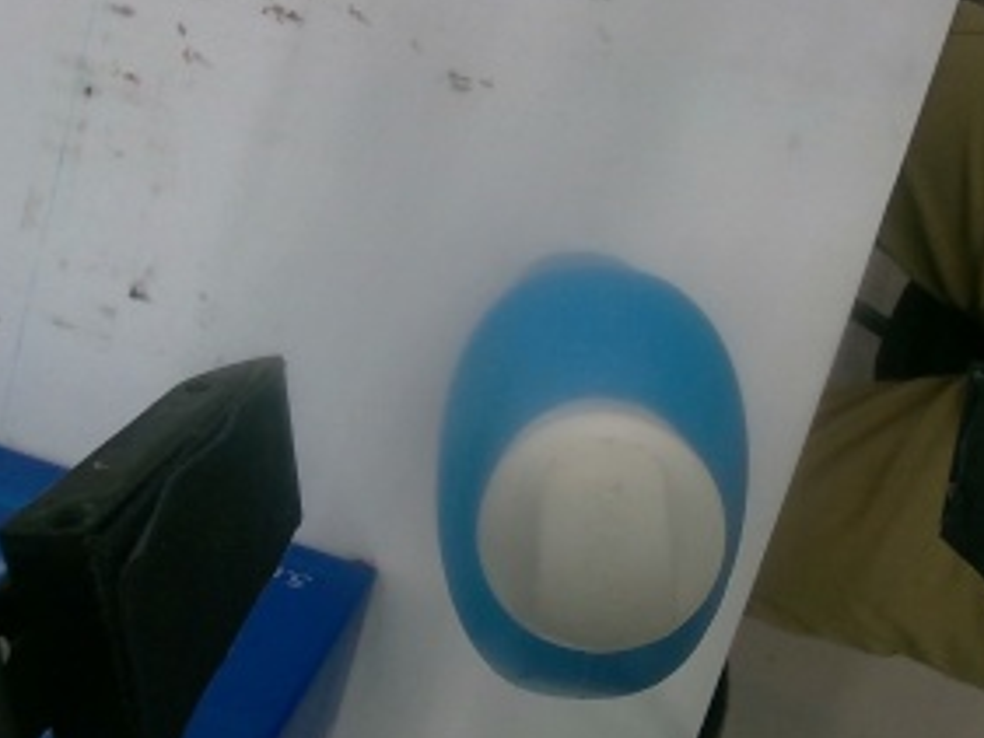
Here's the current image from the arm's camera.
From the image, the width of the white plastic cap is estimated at 1.2 in.
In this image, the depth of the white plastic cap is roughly 3.8 in.
